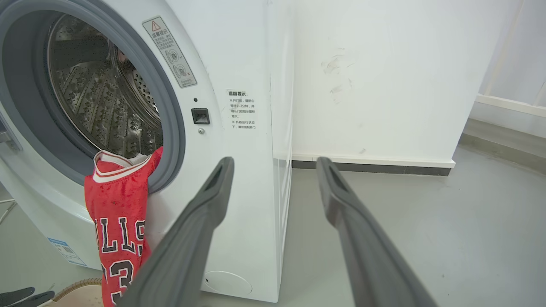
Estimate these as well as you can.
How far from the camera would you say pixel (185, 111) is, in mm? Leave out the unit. 282
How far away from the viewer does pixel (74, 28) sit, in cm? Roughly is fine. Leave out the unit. 48
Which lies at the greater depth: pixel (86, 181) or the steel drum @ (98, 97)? steel drum @ (98, 97)
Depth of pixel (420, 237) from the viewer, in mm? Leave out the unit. 644
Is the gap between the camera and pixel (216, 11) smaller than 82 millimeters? No.
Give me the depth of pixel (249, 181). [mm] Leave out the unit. 300
